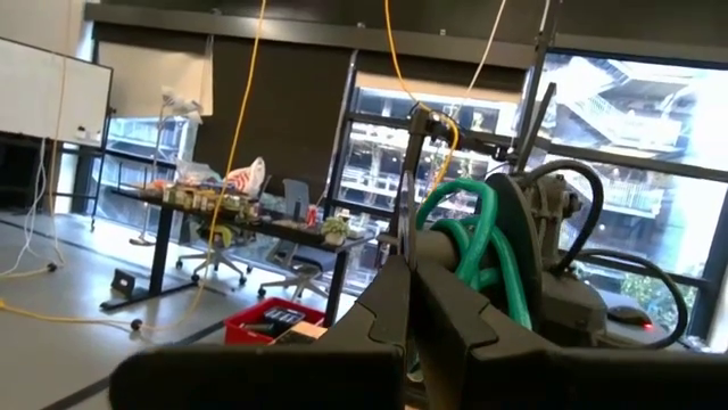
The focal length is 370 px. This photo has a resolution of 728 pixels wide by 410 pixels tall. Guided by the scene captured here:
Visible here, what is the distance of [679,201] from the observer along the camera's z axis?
10.080 ft

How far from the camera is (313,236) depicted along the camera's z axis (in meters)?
2.06

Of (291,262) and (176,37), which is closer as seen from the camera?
(291,262)

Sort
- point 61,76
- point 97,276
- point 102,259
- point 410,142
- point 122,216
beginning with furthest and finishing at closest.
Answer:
point 122,216 → point 61,76 → point 102,259 → point 97,276 → point 410,142

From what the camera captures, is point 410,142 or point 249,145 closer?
point 410,142

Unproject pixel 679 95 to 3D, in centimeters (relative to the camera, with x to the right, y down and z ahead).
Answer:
(256.4, -93.2, 299.0)

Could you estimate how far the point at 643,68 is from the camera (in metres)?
3.03

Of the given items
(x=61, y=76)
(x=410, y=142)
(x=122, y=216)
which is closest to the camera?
(x=410, y=142)

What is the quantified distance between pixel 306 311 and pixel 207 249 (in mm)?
1432

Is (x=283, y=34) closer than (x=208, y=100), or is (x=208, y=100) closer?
(x=283, y=34)

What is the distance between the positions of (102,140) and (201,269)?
2091 mm

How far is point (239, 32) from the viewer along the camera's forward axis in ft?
11.88

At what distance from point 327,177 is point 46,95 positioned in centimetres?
296.4

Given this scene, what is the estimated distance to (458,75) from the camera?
3.23 meters

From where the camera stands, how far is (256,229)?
86.60 inches

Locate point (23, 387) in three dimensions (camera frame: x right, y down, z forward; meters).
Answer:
(-1.539, 0.800, 1.634)

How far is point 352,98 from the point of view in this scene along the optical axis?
3481mm

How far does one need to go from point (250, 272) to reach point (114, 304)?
4.119ft

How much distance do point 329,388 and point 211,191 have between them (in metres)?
2.53

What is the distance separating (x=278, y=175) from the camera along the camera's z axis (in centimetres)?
366.4

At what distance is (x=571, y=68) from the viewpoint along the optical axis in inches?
124.52

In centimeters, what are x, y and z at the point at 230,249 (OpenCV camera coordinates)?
(-137.6, 41.4, 368.4)

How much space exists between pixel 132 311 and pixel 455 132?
2.54m
